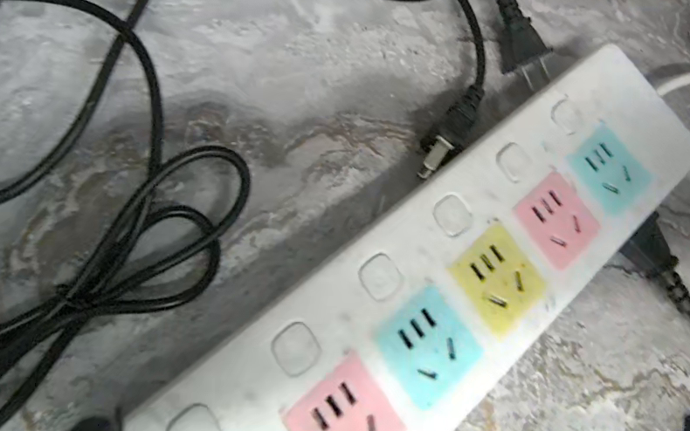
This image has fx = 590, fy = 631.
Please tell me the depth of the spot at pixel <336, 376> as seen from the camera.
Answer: 23.0 cm
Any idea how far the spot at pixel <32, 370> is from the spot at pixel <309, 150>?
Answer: 13.3 cm
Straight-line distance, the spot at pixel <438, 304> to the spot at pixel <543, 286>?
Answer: 5.0 cm
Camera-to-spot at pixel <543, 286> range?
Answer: 25.4 cm
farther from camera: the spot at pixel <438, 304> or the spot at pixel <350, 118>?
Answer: the spot at pixel <350, 118>
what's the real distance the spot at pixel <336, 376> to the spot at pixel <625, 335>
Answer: 15.4 cm
